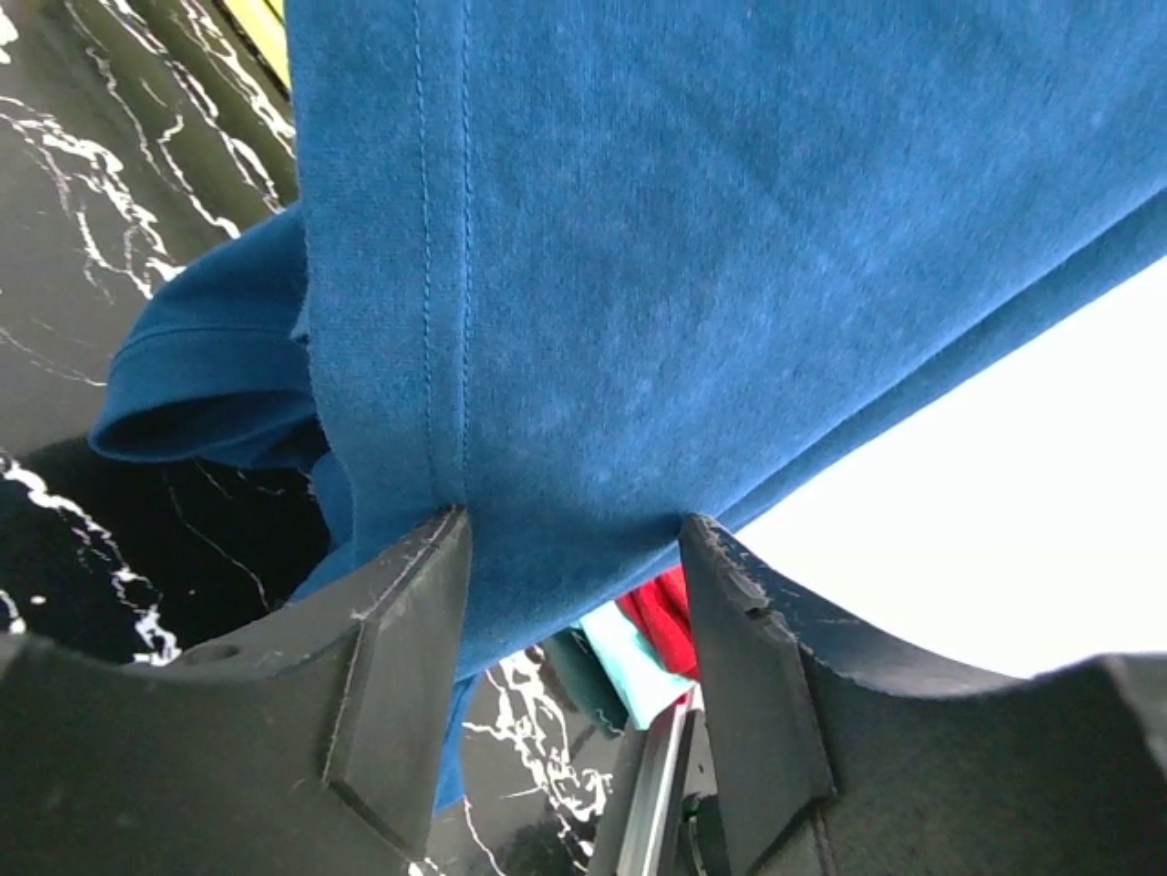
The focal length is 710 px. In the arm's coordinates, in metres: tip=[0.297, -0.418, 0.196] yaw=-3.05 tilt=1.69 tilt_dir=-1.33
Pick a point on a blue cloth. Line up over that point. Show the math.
Blue cloth: pixel (613, 265)
Spot straight below the gripper: (127, 787)
Offset right in the image ≈ -0.036 m, ignoring height (the point only appears right of the landing spot because of the viewpoint)
Offset up in the image ≈ 0.019 m
Image right, in the arm's axes = (cos(yaw), sin(yaw)) = (cos(-3.05), sin(-3.05)) = (-0.996, -0.091)
Image up, in the arm's axes = (-sin(yaw), cos(yaw)) = (0.091, -0.996)
Move = offset right × image right + offset up × image up = -0.036 × (-0.996, -0.091) + 0.019 × (0.091, -0.996) = (0.038, -0.016) m
New position = tip + move = (0.297, -0.418) + (0.038, -0.016) = (0.335, -0.434) m
Distance to move = √(0.038² + (-0.016)²) = 0.041 m
Lined up before the move (within 0.02 m)? 0.041 ≥ 0.02, so no
